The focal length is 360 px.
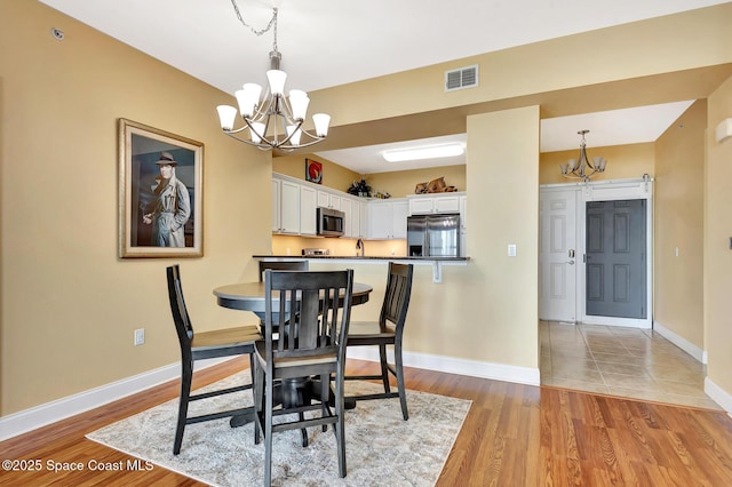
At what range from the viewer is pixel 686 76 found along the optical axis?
2.51 meters

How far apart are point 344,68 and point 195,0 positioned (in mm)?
1255

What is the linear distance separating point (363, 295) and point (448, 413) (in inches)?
40.5

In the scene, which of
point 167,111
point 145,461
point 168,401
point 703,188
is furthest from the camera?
point 703,188

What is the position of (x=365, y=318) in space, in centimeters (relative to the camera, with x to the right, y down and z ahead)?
(-1, 78, 377)

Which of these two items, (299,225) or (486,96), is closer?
(486,96)

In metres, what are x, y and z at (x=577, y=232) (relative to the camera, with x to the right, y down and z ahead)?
(3.22, -0.17, 5.55)

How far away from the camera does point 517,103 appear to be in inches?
118

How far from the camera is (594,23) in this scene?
2555 mm

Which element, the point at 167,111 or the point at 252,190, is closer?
the point at 167,111

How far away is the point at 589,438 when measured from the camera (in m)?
2.13

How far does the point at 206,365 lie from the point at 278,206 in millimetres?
2062

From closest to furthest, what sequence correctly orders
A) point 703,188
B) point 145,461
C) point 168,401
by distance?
point 145,461 → point 168,401 → point 703,188

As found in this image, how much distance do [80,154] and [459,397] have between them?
3.20 metres

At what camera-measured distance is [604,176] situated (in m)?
5.42

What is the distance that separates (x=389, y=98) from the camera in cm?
335

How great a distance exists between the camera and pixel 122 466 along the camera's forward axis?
5.99 feet

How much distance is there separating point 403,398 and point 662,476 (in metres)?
1.33

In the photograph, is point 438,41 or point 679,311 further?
point 679,311

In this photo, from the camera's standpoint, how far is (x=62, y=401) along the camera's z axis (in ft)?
7.80

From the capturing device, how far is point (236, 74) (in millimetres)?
3297

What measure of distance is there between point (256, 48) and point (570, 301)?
5.42m

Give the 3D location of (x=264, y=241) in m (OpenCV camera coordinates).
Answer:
(-1.15, -0.02, 4.14)
